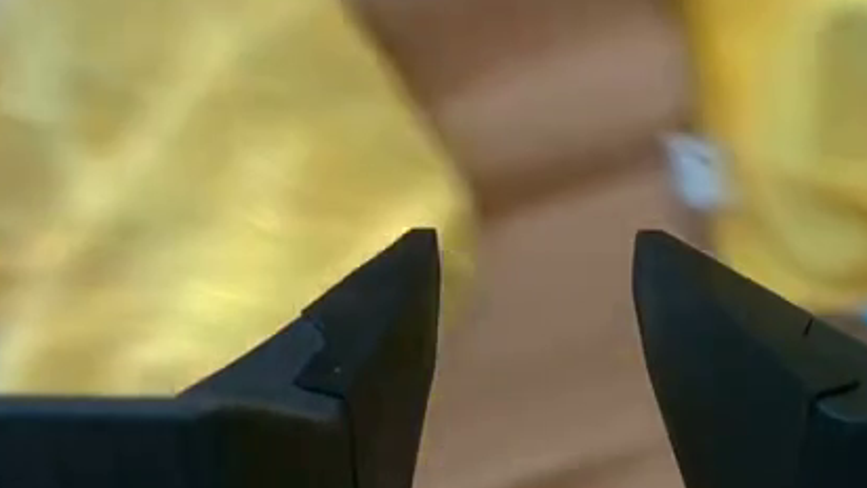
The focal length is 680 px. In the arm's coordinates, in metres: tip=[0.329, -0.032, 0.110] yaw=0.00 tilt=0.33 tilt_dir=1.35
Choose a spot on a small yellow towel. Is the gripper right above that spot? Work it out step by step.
Small yellow towel: pixel (165, 163)
Spot straight below the gripper: (489, 195)
Error right in the image ≈ -0.096 m
Error up in the image ≈ 0.013 m
Image right, in the arm's axes = (cos(yaw), sin(yaw)) = (cos(0.00), sin(0.00)) = (1.000, 0.000)
Image up, in the arm's axes = (-sin(yaw), cos(yaw)) = (0.000, 1.000)
Move = error right × image right + error up × image up = -0.096 × (1.000, 0.000) + 0.013 × (0.000, 1.000) = (-0.096, 0.013) m
Target = tip + move = (0.329, -0.032) + (-0.096, 0.013) = (0.233, -0.019) m
Length of the move = √((-0.096)² + 0.013²) = 0.097 m
Lined up (within 0.02 m)? 0.097 ≥ 0.02, so no
